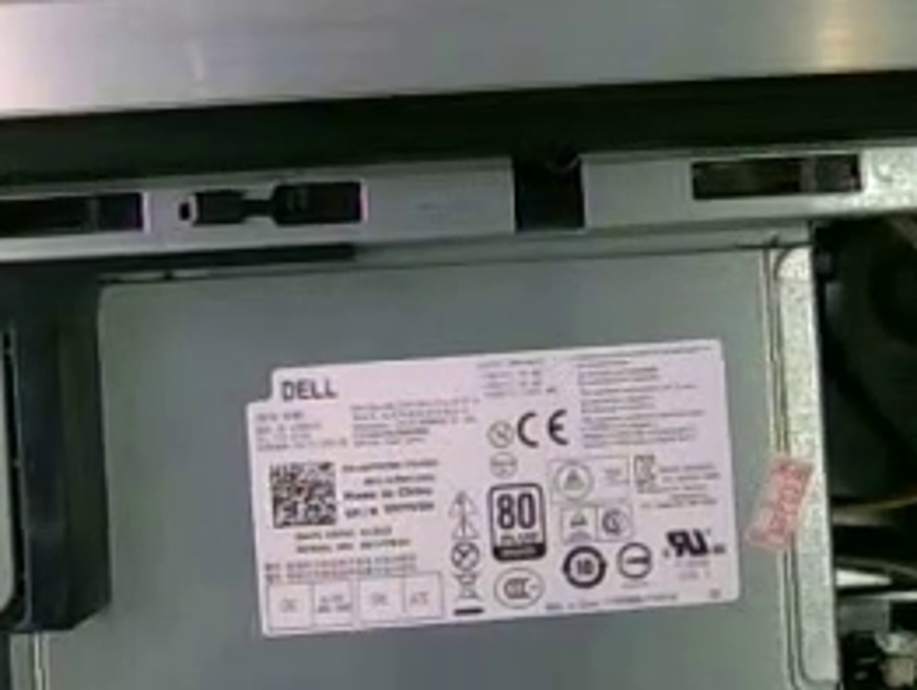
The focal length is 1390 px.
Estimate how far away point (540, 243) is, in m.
0.22
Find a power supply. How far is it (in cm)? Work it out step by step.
Pixel: (442, 516)
Edge pixels: (110, 517), (812, 475)
Size in the image = sqrt((812 - 110)^2 + (517 - 475)^2) = 703 px
Actual size ≈ 11.4 cm
Distance = focal length * actual size / size in the image = 1390 * 11.4 / 703 = 22.5 cm
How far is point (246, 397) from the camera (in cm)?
22.4
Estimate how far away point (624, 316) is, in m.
0.23
